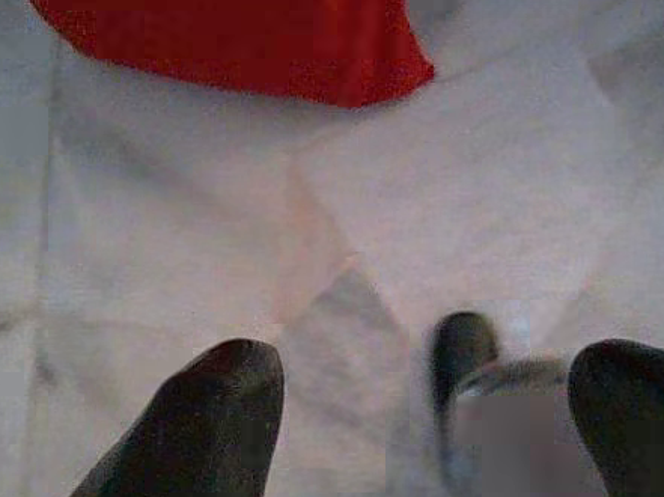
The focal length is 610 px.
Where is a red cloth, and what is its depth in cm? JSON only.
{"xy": [316, 30], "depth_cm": 48.7}
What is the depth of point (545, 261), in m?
0.61
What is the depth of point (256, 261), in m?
0.64
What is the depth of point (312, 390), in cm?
63.8
